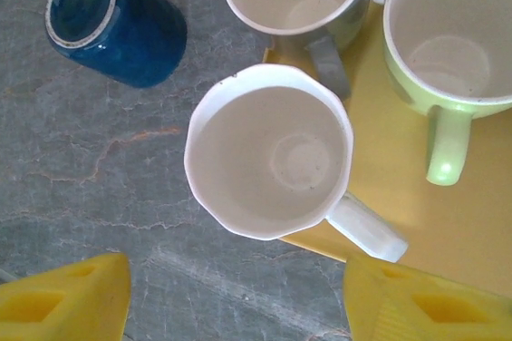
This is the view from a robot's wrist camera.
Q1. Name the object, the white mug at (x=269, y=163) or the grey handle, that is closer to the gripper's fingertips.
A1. The grey handle.

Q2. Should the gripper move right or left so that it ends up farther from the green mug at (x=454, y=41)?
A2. Left.

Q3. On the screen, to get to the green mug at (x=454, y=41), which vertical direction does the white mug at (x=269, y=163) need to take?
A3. Up.

